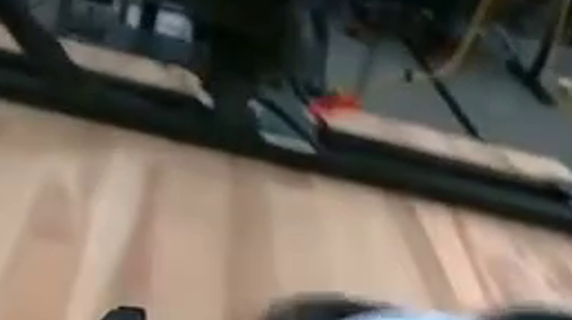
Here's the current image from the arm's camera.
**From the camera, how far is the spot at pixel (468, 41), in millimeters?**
4461 mm

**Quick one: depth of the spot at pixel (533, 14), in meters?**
4.53 m

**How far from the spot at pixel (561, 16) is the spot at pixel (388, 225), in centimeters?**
426 cm

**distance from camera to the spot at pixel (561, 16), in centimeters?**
452 cm

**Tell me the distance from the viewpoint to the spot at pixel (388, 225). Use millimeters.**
612 mm

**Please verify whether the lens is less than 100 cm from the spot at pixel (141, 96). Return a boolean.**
True

